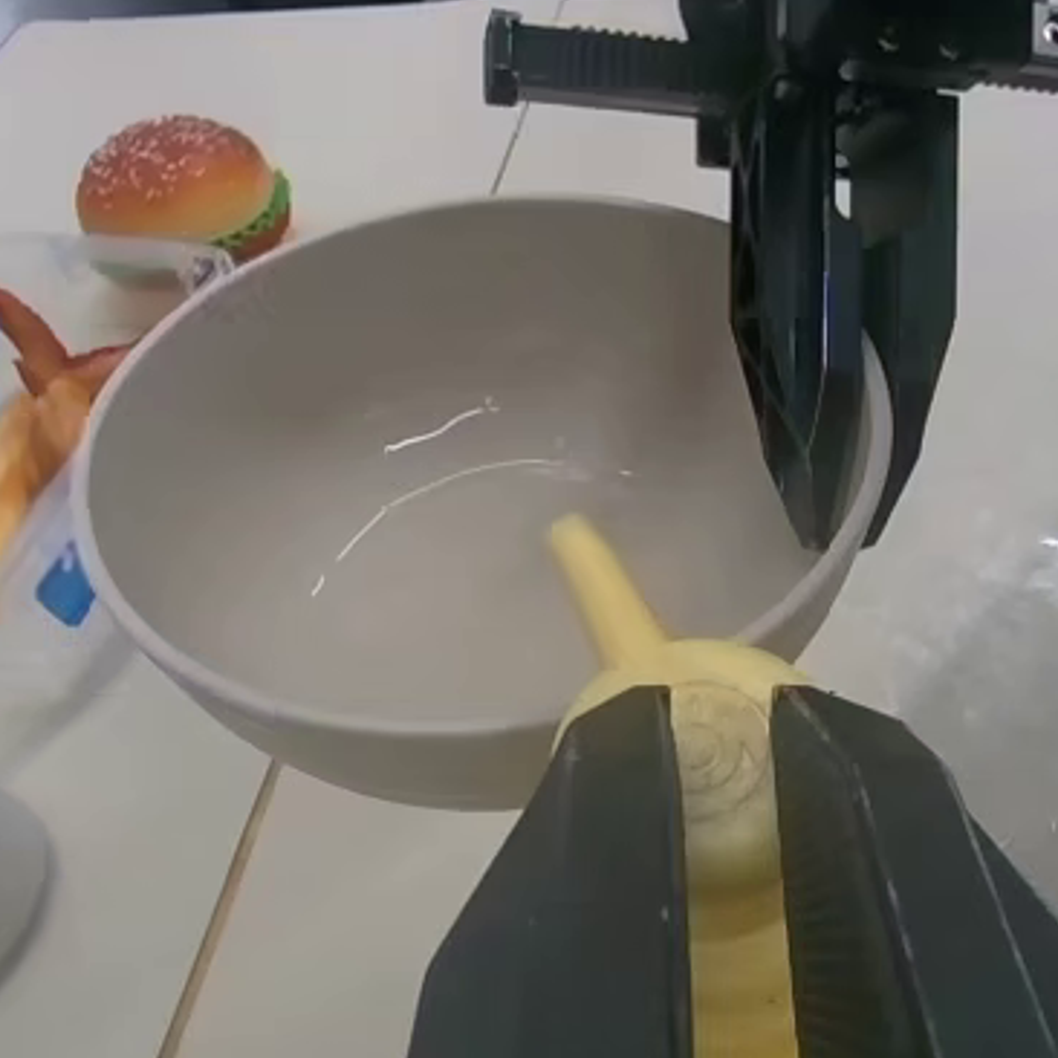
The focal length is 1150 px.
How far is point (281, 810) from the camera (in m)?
0.348
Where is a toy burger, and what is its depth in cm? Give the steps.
Pixel: (180, 180)
Opposite edges: (86, 164), (291, 199)
Size in the image = √((291 − 86)² + (199 − 164)²) = 208 px
Actual size ≈ 8.2 cm
Depth = focal length × actual size ÷ size in the image = 1150 × 8.2 ÷ 208 = 45.3 cm
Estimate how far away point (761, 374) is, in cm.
18.9
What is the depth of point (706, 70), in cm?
19.5
